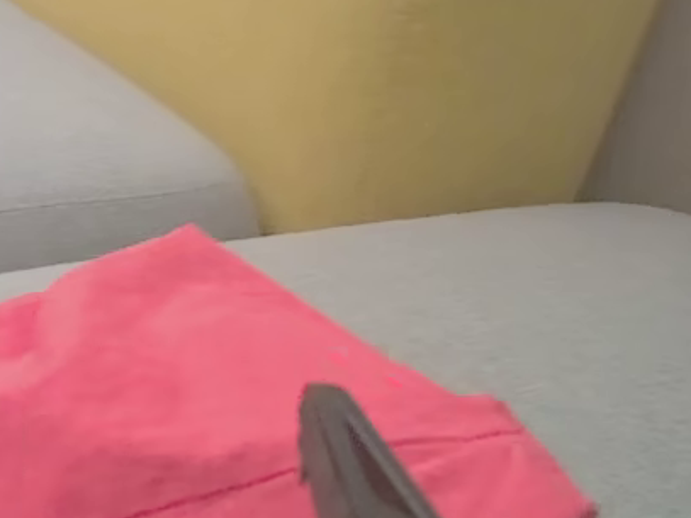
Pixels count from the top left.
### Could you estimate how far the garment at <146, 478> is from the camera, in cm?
It's roughly 18.5 centimetres from the lens.

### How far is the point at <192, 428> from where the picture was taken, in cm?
19.6 centimetres.

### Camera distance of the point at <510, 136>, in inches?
Looks like 30.1 inches.

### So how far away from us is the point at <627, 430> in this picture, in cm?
The point at <627, 430> sits about 38.7 centimetres away.

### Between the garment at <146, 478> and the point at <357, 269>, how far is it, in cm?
Best guess: 30.8 centimetres.

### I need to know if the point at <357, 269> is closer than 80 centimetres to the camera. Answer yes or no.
yes

